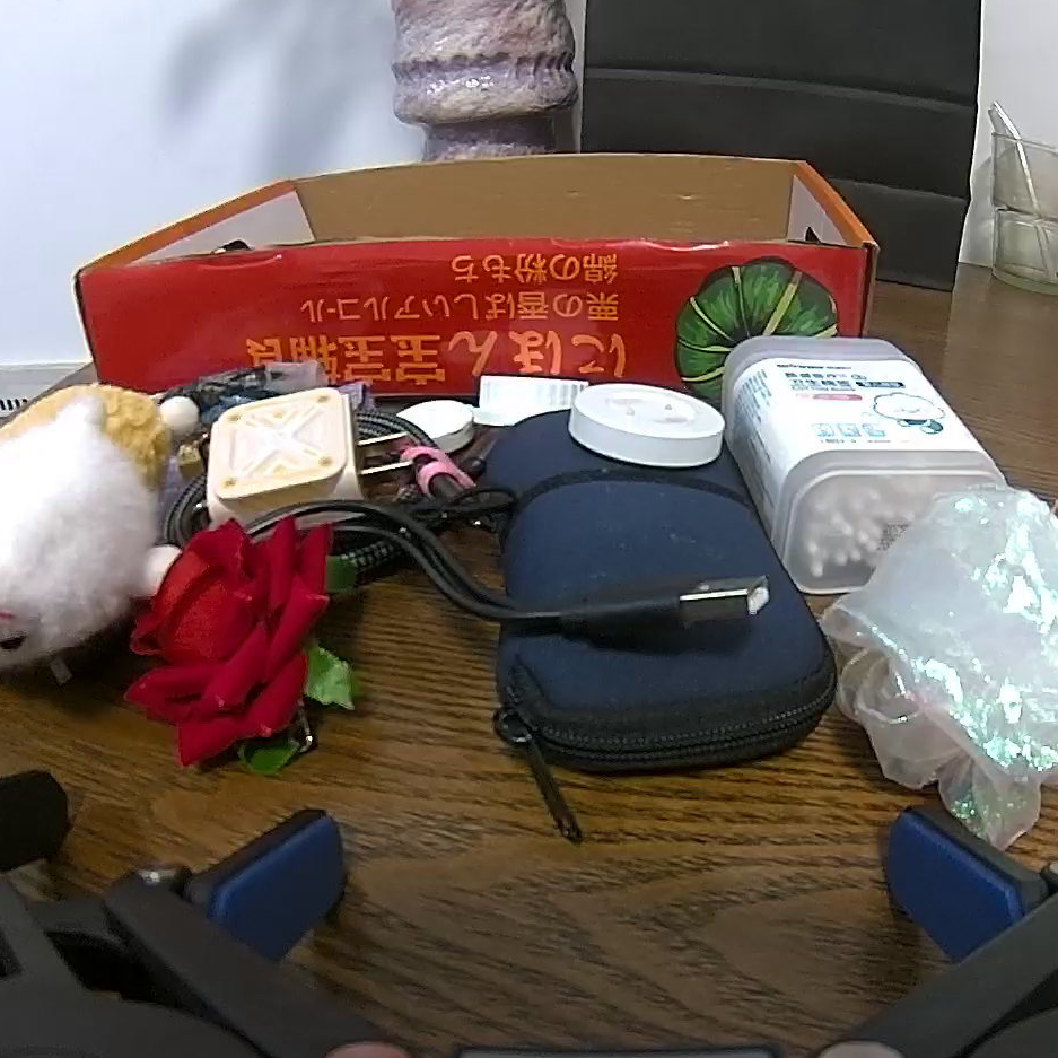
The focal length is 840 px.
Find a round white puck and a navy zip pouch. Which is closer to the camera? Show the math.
Round white puck: at (646, 423), depth ≈ 20.3 cm
Navy zip pouch: at (663, 644), depth ≈ 15.7 cm
Compare the depths: 15.7 < 20.3
Closer: navy zip pouch
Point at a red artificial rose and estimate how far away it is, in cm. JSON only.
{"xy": [234, 644], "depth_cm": 15.7}
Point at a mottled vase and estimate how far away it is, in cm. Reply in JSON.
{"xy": [482, 34], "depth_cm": 43.7}
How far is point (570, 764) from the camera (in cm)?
16.9
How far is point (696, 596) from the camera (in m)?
0.153
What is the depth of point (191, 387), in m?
0.257
